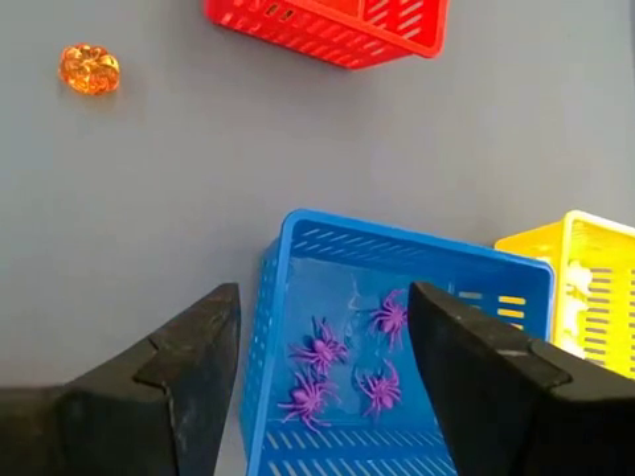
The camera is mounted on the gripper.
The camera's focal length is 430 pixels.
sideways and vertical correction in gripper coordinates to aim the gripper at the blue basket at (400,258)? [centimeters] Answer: 4.9 centimeters to the right, then 3.0 centimeters down
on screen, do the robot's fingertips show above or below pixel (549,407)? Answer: above
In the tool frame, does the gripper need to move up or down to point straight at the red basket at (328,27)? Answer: up
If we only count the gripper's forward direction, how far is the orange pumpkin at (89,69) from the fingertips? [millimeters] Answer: ~97 millimeters
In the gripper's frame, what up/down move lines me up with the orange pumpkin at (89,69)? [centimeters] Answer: 5.9 centimeters up
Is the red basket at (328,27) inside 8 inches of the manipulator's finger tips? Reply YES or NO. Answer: YES
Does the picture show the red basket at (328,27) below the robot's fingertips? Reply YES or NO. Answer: NO
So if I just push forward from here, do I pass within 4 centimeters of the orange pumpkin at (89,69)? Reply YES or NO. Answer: NO
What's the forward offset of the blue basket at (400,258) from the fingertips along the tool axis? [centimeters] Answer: ~10.3 centimeters
